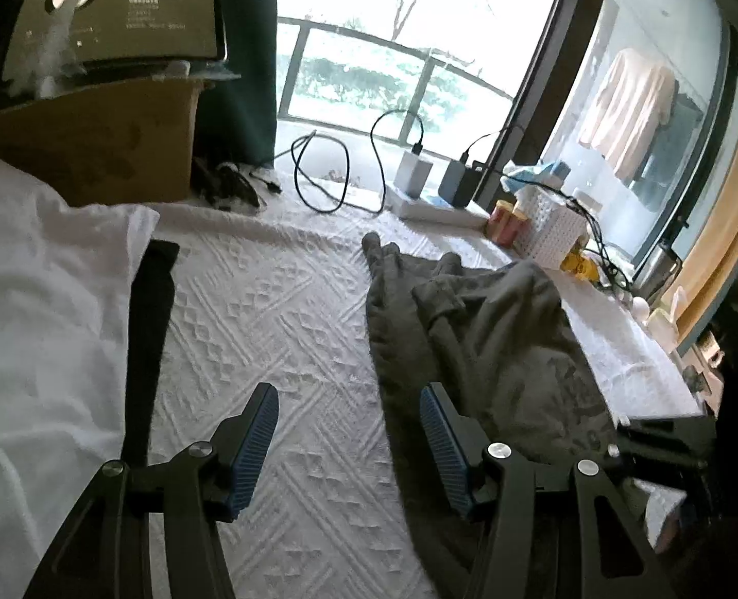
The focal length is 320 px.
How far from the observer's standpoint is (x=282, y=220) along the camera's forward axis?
0.316 meters

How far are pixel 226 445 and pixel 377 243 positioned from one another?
0.261m

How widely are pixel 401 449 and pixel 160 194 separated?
0.313 meters

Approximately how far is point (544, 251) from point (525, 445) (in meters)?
0.367

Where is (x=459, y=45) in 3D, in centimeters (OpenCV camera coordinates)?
(57.9, -154.0, 140.6)

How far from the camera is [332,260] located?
0.965 feet

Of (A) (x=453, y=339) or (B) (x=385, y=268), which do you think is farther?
(B) (x=385, y=268)

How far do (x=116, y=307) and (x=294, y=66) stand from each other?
1.793m

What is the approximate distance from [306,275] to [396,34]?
6.018ft

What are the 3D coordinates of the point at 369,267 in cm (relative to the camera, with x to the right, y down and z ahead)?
(0.0, -3.1, 30.0)

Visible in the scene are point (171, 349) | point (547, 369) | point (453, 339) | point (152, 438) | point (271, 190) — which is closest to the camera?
point (152, 438)

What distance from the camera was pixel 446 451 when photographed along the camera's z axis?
3.28 inches

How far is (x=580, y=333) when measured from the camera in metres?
0.359

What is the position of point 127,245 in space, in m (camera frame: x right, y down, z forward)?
(-0.166, -0.039, 0.171)

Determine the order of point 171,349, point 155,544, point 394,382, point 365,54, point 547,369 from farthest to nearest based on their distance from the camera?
1. point 365,54
2. point 547,369
3. point 394,382
4. point 171,349
5. point 155,544

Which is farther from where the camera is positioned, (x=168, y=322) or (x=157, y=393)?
(x=168, y=322)

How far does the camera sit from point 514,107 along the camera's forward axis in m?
0.475

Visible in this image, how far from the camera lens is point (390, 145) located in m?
1.776

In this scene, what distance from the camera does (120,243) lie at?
16.8 cm

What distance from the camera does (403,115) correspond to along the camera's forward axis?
171.3 centimetres

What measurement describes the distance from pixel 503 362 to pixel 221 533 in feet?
0.770

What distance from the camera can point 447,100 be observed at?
5.468 feet

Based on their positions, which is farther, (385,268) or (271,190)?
(271,190)
